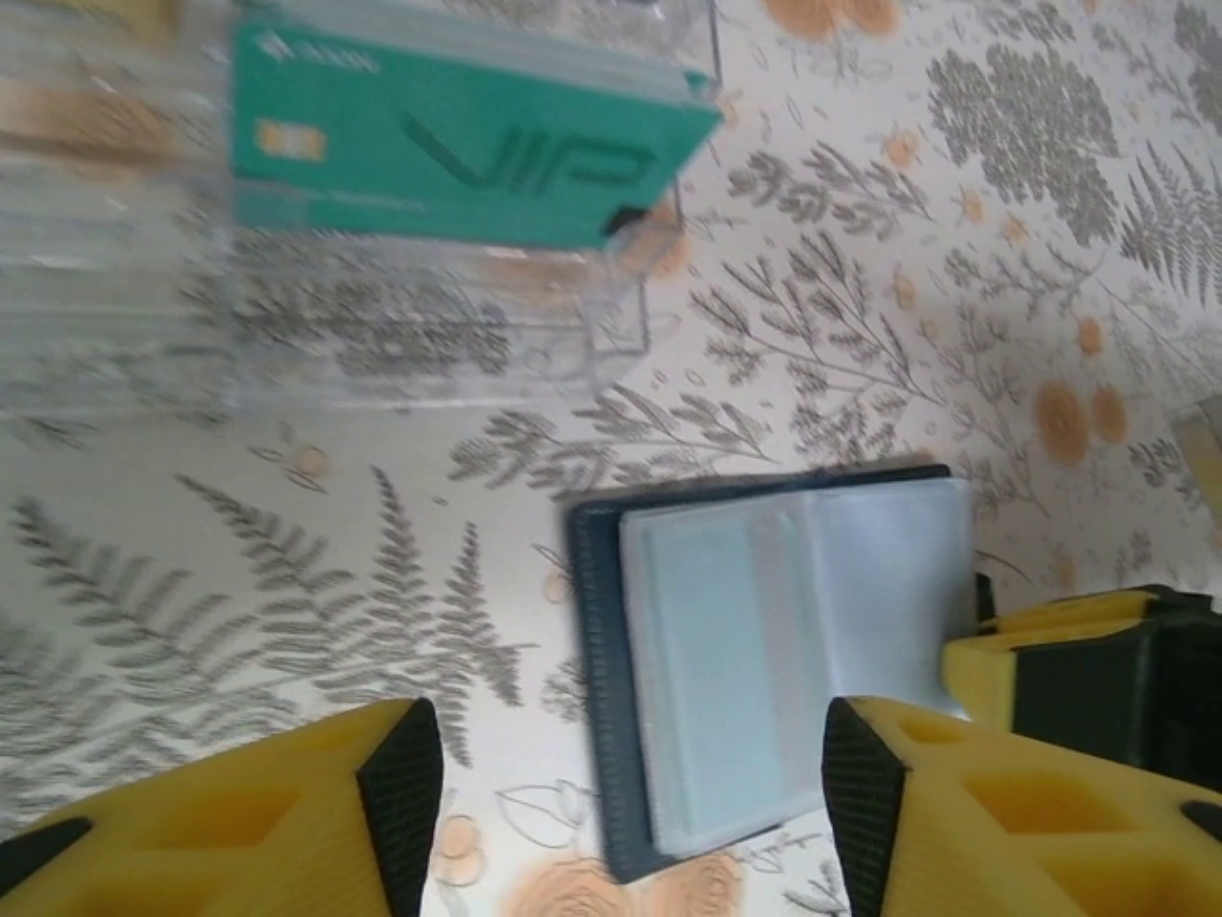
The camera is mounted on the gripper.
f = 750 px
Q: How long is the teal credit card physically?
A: about 0.093 m
